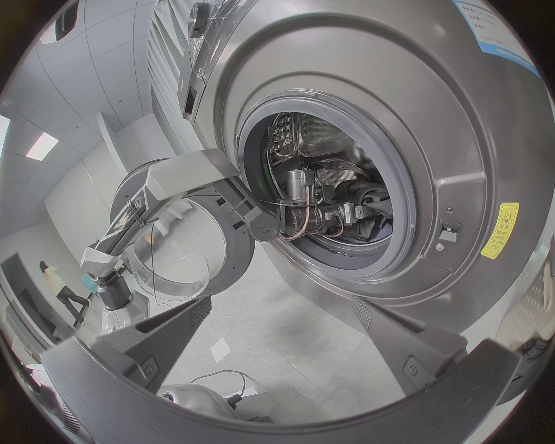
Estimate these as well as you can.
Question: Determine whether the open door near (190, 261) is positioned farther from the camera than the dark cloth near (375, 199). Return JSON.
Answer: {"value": true}

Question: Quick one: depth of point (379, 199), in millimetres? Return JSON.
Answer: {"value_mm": 302}

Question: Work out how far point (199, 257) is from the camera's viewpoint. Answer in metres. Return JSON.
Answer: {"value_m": 0.415}

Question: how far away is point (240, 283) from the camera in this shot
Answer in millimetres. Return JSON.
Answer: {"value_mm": 819}

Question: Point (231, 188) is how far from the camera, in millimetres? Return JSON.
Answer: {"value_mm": 238}

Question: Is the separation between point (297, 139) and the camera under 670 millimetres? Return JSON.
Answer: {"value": true}

